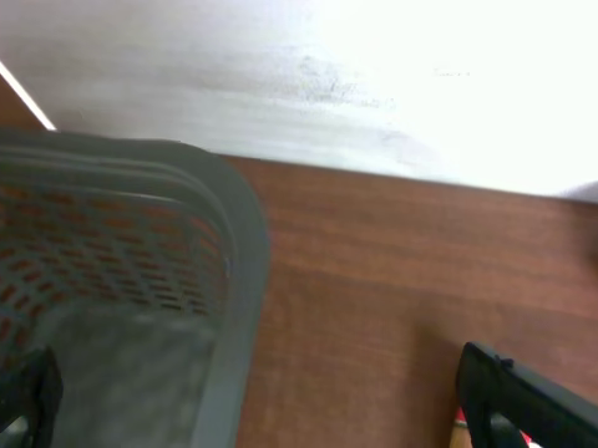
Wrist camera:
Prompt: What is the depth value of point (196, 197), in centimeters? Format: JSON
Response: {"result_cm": 22.1}

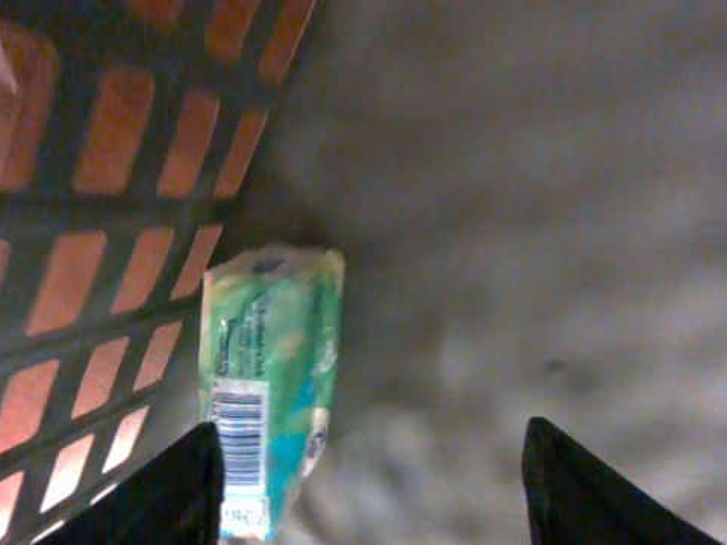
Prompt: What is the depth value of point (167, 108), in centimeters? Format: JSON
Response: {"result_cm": 11.3}

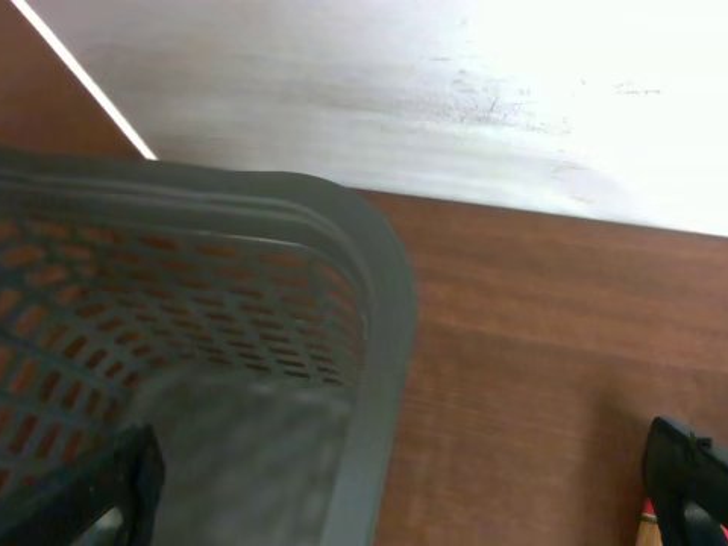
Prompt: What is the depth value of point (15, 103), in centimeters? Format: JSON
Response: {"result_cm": 48.6}

